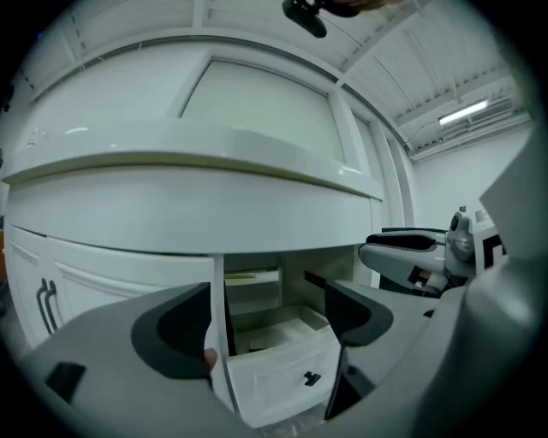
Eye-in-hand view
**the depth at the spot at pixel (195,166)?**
Roughly 118 mm from the viewpoint.

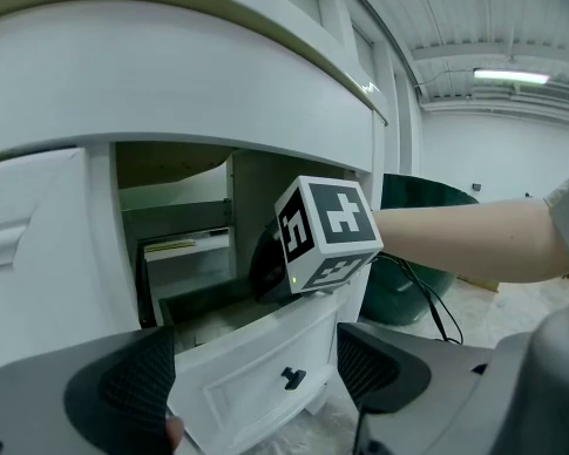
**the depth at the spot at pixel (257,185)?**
Roughly 439 mm from the viewpoint.

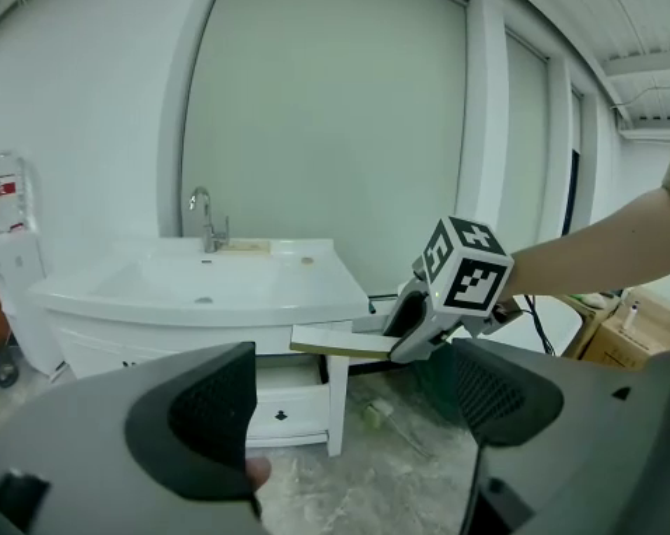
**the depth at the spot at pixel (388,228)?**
Roughly 1111 mm from the viewpoint.

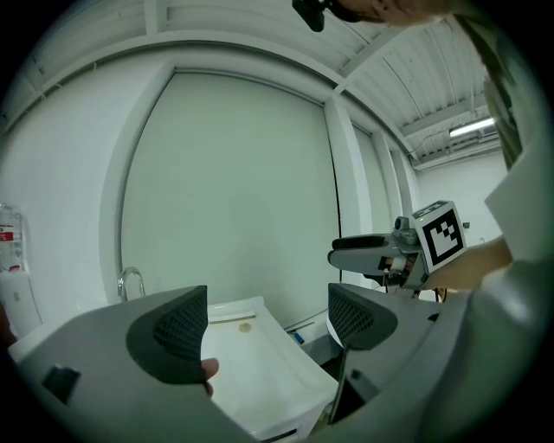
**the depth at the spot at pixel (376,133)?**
Roughly 1448 mm from the viewpoint.

